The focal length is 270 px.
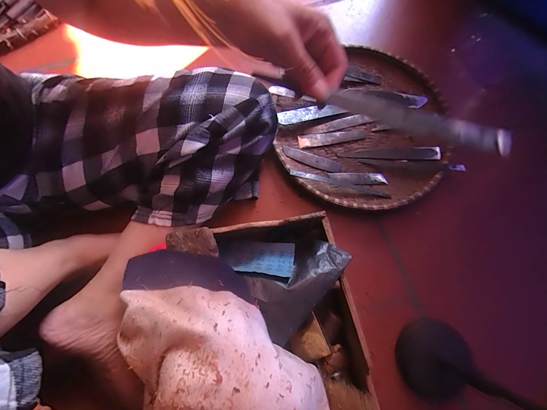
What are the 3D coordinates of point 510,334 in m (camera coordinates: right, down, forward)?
(0.478, 0.261, 0.542)

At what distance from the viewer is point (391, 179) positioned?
488 millimetres

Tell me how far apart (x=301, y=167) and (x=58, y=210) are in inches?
15.37

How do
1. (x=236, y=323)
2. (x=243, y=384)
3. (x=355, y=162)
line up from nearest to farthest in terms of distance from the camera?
(x=243, y=384) → (x=236, y=323) → (x=355, y=162)

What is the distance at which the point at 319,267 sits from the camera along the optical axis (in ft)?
1.175

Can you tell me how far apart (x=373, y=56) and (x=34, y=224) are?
0.633m

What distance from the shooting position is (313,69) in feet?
0.736

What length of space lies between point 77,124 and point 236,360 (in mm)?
354

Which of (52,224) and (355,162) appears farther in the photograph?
(355,162)

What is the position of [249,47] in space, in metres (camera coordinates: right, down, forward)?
(-0.022, -0.145, 0.247)

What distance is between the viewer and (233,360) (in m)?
0.230

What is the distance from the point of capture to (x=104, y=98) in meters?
0.366

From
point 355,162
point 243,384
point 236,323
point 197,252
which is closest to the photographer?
point 243,384

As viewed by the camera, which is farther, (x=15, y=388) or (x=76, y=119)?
(x=76, y=119)

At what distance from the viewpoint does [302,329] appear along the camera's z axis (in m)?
0.363

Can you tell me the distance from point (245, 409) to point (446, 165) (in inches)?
18.62

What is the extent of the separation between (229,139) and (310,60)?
0.166 m

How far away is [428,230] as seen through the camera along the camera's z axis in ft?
1.707

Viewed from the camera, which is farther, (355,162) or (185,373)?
(355,162)

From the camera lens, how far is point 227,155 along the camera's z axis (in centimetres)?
36.9

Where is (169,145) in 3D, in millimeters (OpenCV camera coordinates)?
(-141, -80, 364)

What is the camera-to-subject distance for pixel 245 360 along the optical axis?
0.232 meters

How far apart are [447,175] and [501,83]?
361 millimetres
